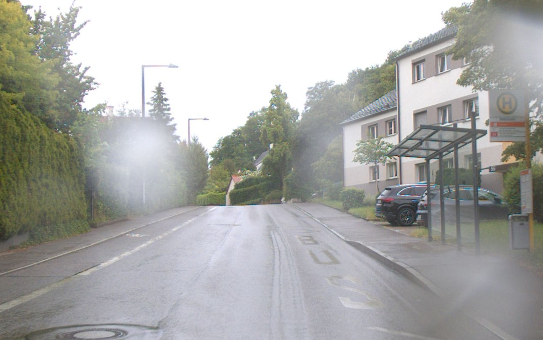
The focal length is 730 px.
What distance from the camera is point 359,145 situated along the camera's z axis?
52655 millimetres

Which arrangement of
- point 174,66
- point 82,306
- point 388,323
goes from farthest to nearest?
point 174,66 → point 82,306 → point 388,323

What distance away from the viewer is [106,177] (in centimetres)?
2994

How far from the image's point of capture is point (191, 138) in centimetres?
6914

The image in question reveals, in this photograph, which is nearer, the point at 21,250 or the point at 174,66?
the point at 21,250

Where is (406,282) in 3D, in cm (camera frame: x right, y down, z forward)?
(239, 188, 1273)

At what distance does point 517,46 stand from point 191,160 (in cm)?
5503

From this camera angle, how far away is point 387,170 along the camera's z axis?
4950cm

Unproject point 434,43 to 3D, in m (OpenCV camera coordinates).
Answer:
(9.00, -6.63, 39.99)

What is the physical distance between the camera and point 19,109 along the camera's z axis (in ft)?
62.9

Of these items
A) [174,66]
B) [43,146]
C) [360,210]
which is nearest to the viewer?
[43,146]

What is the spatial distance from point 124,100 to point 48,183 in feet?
99.8

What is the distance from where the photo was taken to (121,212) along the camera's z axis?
3323cm

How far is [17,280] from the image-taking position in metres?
13.1

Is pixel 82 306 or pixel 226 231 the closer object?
pixel 82 306

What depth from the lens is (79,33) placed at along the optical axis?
138 ft

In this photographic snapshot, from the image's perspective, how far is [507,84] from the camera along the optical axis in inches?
565

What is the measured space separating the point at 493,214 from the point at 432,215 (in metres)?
4.97

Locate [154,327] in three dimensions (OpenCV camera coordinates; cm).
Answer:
(-136, 174, 855)

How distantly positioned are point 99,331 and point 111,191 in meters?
23.3

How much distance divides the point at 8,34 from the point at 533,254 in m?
15.9

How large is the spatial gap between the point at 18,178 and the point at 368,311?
39.0ft

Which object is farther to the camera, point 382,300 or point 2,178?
point 2,178
